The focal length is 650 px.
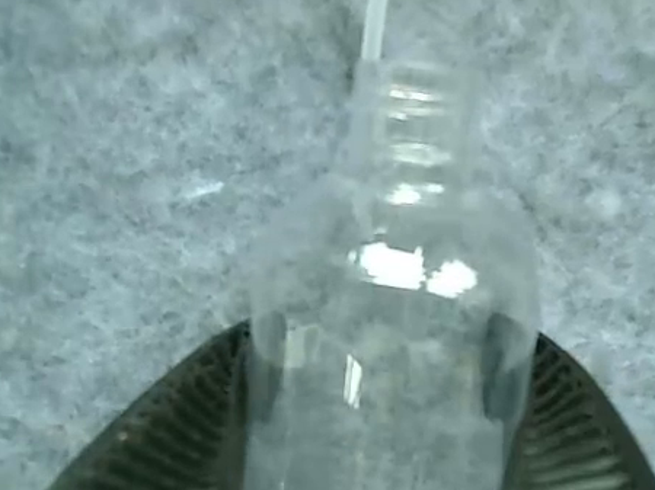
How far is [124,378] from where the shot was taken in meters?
0.125

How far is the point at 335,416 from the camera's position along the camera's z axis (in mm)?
109

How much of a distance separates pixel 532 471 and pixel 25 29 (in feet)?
0.349

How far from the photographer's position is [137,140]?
0.116 meters

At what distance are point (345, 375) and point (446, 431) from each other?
1.8cm

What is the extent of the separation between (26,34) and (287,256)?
5.8 centimetres

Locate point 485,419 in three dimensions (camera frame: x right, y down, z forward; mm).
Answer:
(25, 28, 104)

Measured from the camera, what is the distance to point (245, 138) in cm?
11.5

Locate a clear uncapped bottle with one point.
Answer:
(386,340)

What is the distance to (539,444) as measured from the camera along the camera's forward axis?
0.093 meters

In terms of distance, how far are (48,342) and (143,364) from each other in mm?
18

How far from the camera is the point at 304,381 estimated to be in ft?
0.355

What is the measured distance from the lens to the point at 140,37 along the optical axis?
0.368 feet

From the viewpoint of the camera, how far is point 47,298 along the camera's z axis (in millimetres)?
122

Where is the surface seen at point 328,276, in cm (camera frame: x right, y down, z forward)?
(0.0, 0.5, 10.7)
